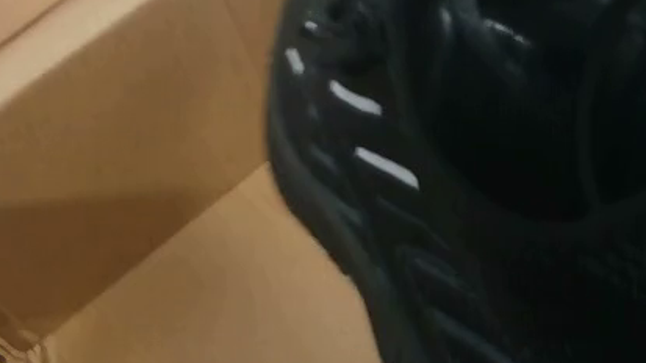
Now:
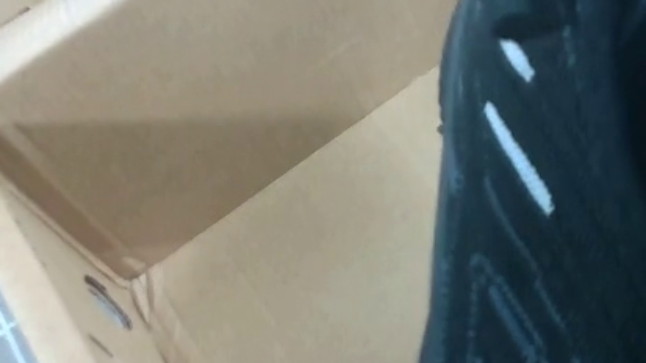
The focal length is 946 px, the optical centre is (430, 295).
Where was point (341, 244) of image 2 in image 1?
[221, 300]
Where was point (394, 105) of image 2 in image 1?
[258, 177]
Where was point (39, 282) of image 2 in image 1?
out of view
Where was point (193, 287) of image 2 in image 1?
[86, 351]
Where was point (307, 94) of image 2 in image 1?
[179, 171]
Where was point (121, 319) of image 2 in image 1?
out of view
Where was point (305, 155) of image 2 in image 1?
[181, 226]
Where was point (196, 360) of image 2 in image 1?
out of view
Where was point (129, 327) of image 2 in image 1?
out of view
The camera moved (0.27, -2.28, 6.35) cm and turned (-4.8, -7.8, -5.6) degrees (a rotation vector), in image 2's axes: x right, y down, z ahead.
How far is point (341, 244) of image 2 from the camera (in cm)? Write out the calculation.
In image 1: (221, 300)
Lens distortion: small
Corrected for the turn = (221, 300) rotated by (4.8, 7.8, 5.6) degrees = (357, 207)
Disparity in y = 207 - 244 = -37 px
Pixels from centre = 207 - 295 = -88 px
Depth = (focal length · move down - pixels from centre · move ahead) / disparity = (946 · (-2.28) - (-88) · 6.35) / (-37) = (-2156.88 - (-558.8)) / (-37) = -1598.08 / (-37) = 43.2 cm
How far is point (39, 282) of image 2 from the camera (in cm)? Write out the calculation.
In image 1: out of view, so can't triangulate
Depth by eye ≈ 30.7 cm
